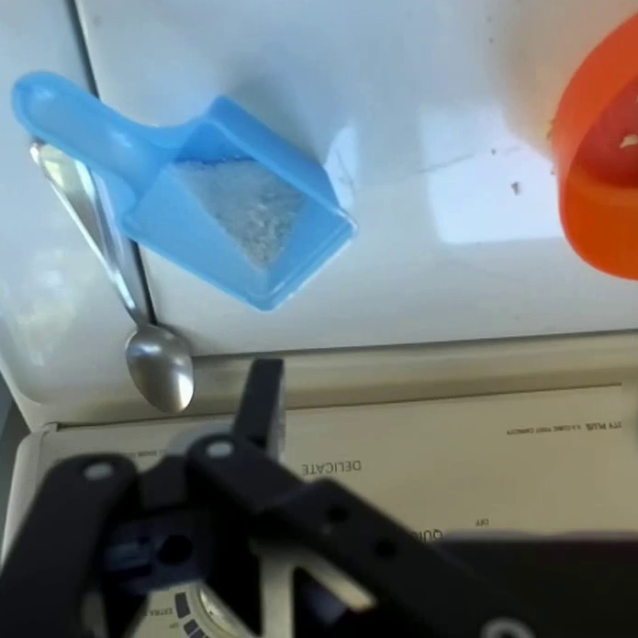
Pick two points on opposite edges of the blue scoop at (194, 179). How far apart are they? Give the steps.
True size ≈ 12.1 cm
Edges: (43, 71), (320, 269)
Size in the image = √((320 − 43)² + (269 − 71)²) = 340 px
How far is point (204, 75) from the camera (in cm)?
26.3
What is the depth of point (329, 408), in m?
0.394
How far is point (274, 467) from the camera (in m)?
0.110
